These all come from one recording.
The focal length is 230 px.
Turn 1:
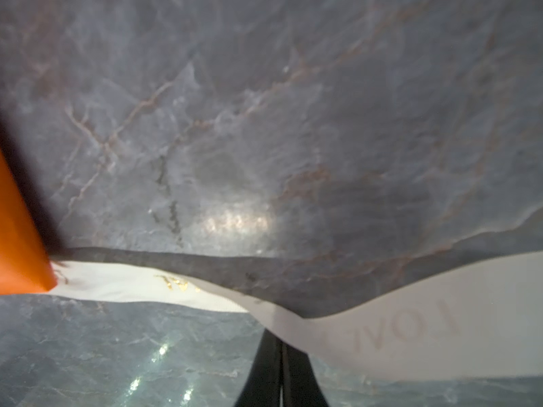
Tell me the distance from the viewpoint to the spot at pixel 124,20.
around 61 mm
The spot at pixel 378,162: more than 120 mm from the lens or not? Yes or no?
no
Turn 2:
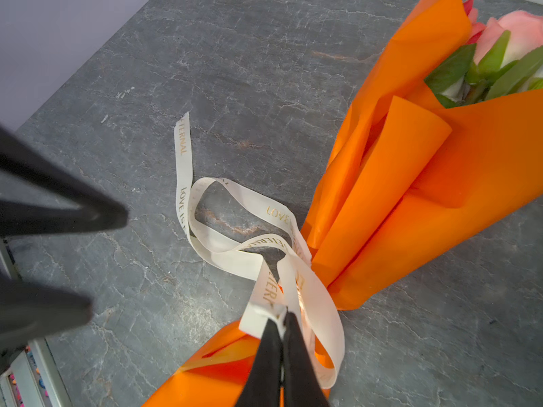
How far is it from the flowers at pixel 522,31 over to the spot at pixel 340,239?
around 233 mm
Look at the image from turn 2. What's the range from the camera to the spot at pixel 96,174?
around 369 mm
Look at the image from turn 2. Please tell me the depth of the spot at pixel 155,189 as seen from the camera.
around 331 mm
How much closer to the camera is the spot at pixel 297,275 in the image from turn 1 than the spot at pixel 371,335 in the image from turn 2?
131 mm
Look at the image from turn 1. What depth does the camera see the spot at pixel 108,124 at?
around 76 mm
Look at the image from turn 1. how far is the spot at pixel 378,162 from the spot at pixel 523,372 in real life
around 90 mm
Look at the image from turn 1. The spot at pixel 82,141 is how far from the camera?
around 82 mm
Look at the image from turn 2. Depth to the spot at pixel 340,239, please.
around 164 mm
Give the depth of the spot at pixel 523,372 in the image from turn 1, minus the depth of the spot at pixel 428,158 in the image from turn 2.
-82 mm
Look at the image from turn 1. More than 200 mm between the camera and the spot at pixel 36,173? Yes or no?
no
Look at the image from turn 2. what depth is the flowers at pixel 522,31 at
around 182 mm
